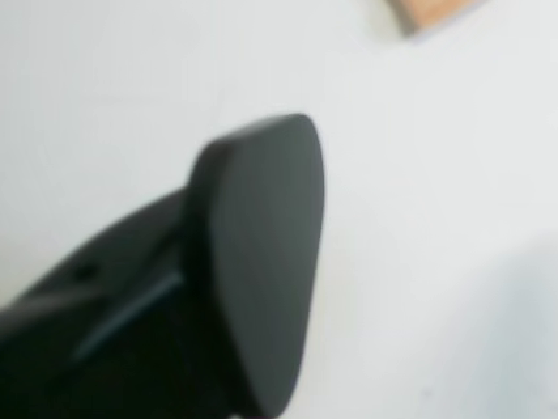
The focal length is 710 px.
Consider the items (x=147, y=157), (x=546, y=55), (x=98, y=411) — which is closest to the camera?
(x=98, y=411)

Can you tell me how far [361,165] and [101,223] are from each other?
0.077 meters

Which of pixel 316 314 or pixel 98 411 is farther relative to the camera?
pixel 316 314

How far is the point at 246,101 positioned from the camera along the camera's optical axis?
0.195m

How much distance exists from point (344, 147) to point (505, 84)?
4.4cm

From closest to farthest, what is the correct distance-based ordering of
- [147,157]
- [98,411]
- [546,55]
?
[98,411] < [546,55] < [147,157]

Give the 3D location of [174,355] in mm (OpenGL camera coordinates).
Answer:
(-10, -16, -85)

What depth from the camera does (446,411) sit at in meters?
0.181

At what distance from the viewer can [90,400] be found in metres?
0.077

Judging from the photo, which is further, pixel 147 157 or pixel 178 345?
pixel 147 157

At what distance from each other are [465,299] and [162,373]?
10.7 centimetres

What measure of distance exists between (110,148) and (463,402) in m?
0.116

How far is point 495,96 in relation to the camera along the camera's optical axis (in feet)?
0.543

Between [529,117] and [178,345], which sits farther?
[529,117]

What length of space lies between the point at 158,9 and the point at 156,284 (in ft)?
0.443

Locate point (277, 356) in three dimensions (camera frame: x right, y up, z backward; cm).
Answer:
(0.0, -2.0, -10.0)

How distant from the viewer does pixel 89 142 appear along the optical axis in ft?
0.713

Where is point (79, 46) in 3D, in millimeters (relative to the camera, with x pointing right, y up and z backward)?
(-50, 43, -214)

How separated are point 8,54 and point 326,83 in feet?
0.300

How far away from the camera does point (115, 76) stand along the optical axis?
21.1 cm

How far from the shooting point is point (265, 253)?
9.8cm

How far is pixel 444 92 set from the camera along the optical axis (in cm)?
17.1

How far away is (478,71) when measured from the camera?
6.56 inches
